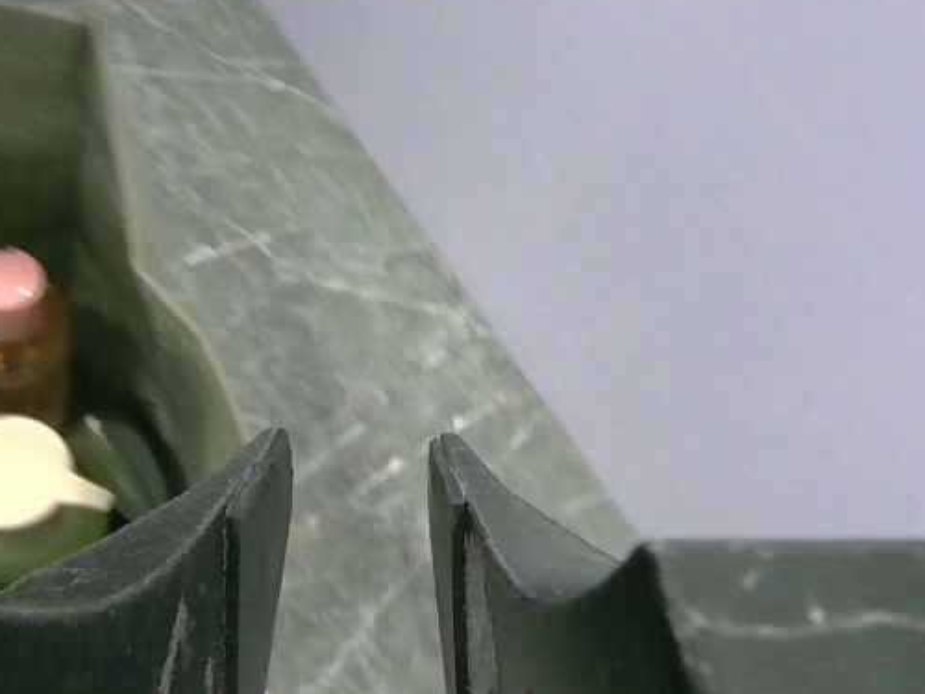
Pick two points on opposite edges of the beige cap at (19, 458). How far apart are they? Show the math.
Physical size ≈ 4.7 cm
Edge pixels: (10, 415), (34, 524)
Size in pixels = √((34 − 10)² + (524 − 415)²) = 112 px
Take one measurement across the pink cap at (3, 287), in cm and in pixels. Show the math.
Physical size ≈ 3.9 cm
Edge pixels: (3, 250), (3, 341)
Size in pixels = 341 − 250 = 91 px
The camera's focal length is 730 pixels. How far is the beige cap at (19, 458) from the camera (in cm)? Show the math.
Depth = focal length × physical size / size in pixels = 730 × 4.7 / 112 = 30.6 cm
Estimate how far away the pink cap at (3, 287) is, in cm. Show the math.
Depth = focal length × physical size / size in pixels = 730 × 3.9 / 91 = 31.3 cm
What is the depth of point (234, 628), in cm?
9.0
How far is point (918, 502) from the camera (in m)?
0.45
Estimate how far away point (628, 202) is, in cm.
52.0
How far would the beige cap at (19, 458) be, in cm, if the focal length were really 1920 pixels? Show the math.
Depth = focal length × physical size / size in pixels = 1920 × 4.7 / 112 = 80.6 cm
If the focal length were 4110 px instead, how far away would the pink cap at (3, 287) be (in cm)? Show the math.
Depth = focal length × physical size / size in pixels = 4110 × 3.9 / 91 = 176.1 cm
